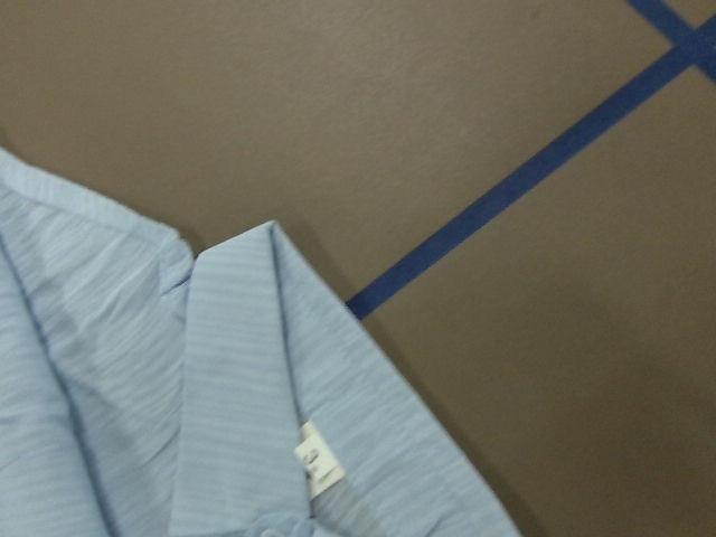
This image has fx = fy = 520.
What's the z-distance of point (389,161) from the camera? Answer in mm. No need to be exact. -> 220mm
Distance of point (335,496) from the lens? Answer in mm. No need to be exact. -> 202mm
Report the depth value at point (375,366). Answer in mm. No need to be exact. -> 204mm
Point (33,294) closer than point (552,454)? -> no
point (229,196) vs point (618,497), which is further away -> point (229,196)
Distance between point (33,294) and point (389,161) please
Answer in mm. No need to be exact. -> 181mm
